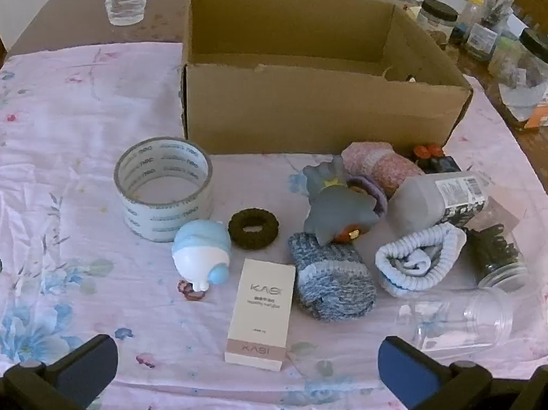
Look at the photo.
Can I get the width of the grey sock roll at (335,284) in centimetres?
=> 5.3 cm
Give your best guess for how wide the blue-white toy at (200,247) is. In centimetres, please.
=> 4.2 cm
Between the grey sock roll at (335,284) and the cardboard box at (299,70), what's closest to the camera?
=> The grey sock roll
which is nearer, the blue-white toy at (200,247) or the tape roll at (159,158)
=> The blue-white toy
